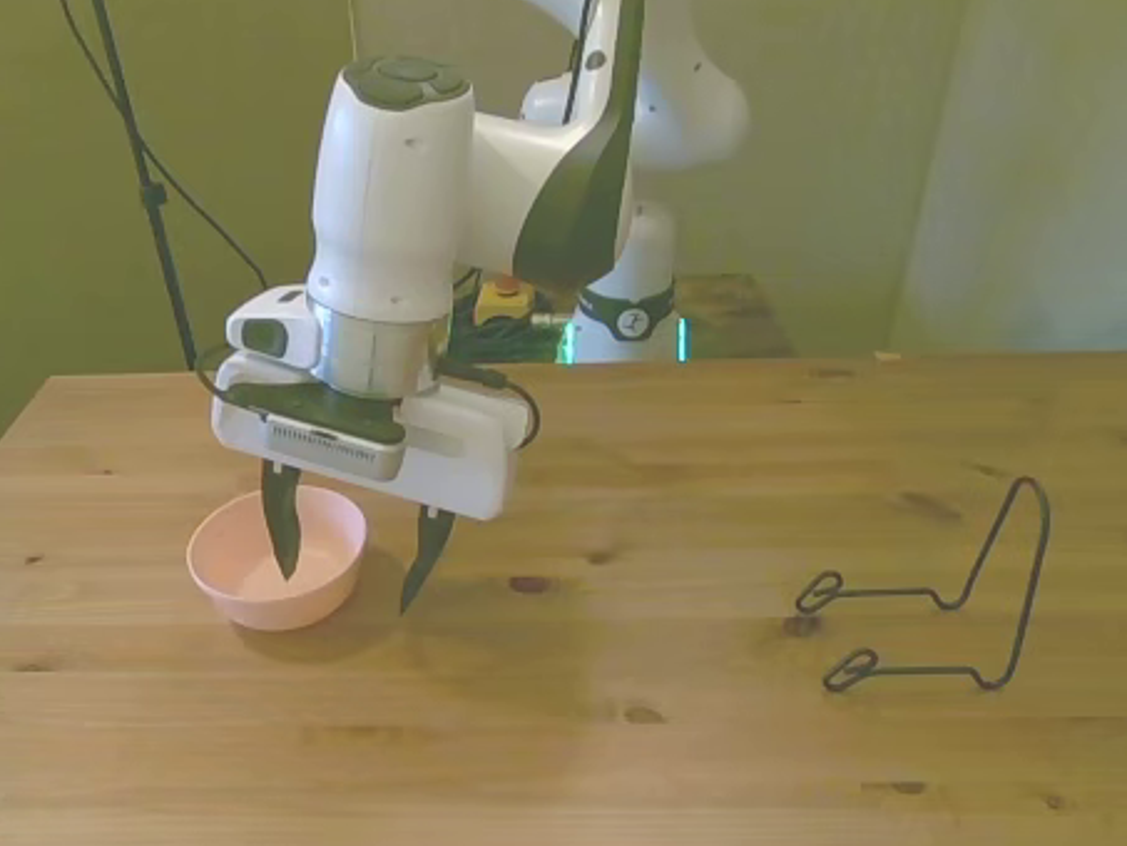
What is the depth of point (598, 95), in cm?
61.6
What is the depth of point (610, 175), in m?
0.59
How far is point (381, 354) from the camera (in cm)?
56.3
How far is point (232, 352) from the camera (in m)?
0.61
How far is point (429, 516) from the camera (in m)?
0.64
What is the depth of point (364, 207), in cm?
52.4
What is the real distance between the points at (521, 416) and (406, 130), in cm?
18.1
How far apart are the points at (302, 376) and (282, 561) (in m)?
0.15
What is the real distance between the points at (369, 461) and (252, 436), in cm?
8.1
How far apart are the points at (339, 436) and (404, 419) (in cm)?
4.6
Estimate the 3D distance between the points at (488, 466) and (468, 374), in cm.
5.7
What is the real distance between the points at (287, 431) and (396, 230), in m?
0.17
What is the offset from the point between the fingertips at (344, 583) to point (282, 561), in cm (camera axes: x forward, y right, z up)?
-0.8, -4.2, 1.7
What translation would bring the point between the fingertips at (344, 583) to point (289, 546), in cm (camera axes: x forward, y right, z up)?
-1.3, -3.6, 2.8
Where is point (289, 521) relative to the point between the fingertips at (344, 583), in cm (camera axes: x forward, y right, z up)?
-2.4, -3.4, 4.6
